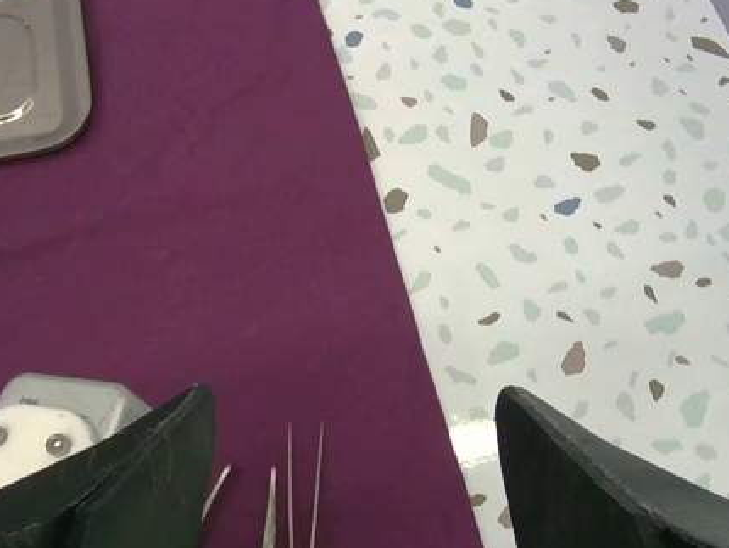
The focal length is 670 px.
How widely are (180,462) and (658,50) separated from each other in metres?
0.483

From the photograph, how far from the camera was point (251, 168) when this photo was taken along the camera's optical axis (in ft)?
1.392

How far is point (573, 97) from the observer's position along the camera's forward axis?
46.6 centimetres

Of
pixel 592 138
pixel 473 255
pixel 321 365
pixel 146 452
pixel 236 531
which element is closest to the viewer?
pixel 146 452

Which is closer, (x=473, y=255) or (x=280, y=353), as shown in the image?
(x=280, y=353)

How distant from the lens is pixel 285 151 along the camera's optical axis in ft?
1.413

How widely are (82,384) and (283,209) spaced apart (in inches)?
9.74

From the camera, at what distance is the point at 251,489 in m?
0.339

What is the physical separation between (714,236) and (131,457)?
416 mm

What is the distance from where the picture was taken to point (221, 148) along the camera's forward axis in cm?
43.0

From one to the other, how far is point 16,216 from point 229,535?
0.231 m

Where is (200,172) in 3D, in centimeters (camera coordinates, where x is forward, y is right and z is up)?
(42.1, -10.2, 6.3)

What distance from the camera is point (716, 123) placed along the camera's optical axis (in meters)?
0.462

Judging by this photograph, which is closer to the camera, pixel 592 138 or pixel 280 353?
pixel 280 353

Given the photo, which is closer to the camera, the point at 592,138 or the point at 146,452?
the point at 146,452

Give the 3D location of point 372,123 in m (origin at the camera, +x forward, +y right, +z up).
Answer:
(0.448, 0.005, 0.099)

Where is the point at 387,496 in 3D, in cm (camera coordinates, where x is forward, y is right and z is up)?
(34.0, 1.2, -11.6)

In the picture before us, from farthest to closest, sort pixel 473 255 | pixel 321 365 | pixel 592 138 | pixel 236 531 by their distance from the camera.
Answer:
pixel 592 138
pixel 473 255
pixel 321 365
pixel 236 531

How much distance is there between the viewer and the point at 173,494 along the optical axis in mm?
113

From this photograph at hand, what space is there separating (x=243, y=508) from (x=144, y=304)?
0.129 meters

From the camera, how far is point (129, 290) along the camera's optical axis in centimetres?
38.4

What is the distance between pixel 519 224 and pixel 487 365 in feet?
0.315

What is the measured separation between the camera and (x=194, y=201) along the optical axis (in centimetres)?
41.2
